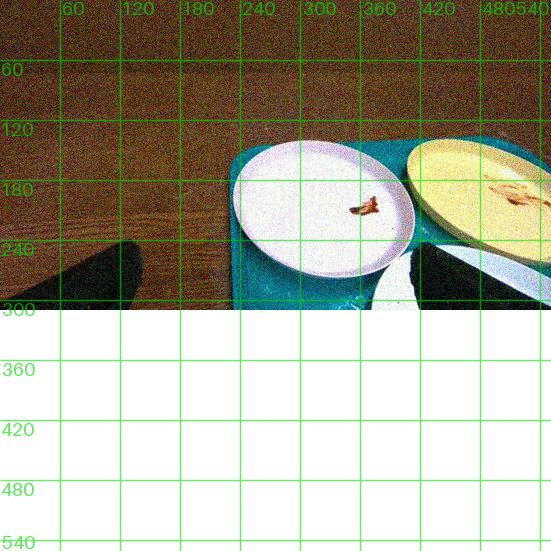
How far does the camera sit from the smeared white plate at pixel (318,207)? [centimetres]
30.6 cm
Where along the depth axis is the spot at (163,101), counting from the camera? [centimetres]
47.7 cm
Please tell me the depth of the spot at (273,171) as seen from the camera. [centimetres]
33.9 cm
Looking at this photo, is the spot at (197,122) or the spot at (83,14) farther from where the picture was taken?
the spot at (83,14)
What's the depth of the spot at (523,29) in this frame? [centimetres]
62.8 cm
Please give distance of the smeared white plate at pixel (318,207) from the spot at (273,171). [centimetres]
7.1 cm
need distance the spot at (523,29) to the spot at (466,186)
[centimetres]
53.9 cm
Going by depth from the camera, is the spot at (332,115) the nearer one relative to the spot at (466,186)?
no
